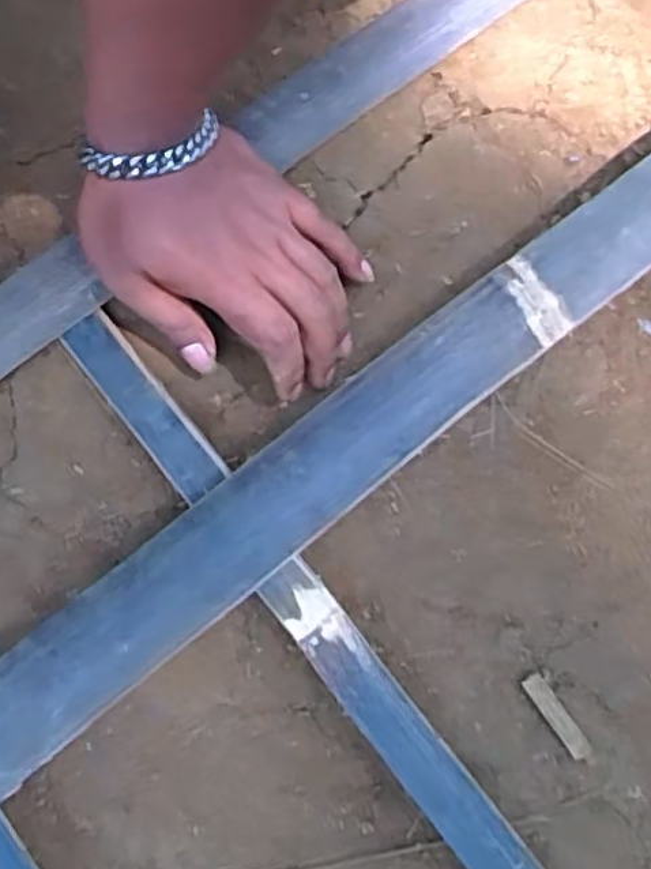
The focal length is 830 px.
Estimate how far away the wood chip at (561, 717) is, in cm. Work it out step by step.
Edge pixels: (528, 675), (590, 761)
Physical span ≈ 5.2 cm
Apparent span = sqrt((590 - 528)^2 + (761 - 675)^2) = 106 px
Distance = focal length * physical span / apparent span = 830 * 5.2 / 106 = 40.7 cm
